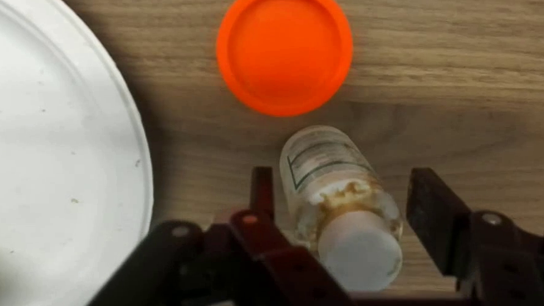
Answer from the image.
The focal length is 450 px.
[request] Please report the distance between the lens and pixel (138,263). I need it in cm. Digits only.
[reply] 10.4
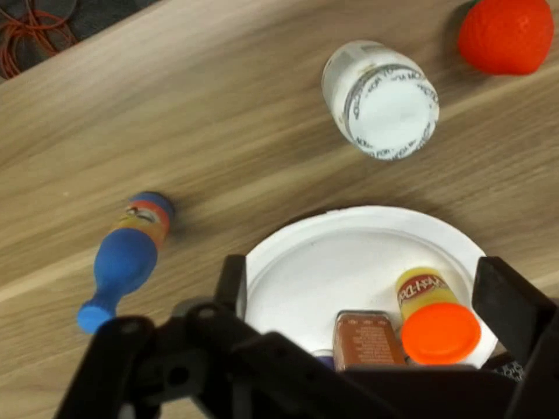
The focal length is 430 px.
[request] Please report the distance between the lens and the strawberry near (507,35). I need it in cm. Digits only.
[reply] 20.9
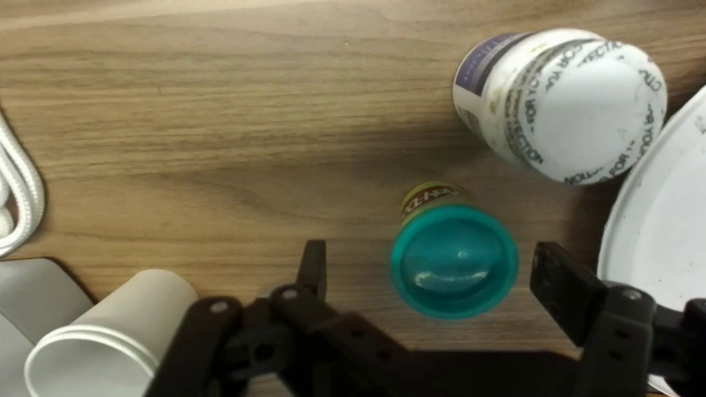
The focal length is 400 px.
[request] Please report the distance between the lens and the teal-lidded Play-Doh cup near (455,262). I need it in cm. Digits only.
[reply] 16.4
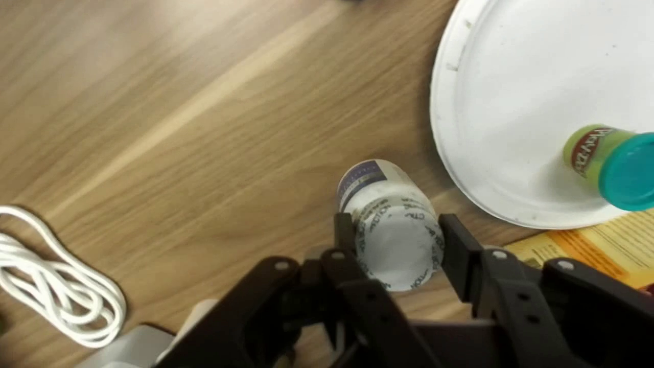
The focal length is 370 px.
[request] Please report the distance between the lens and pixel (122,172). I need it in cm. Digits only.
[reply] 28.4
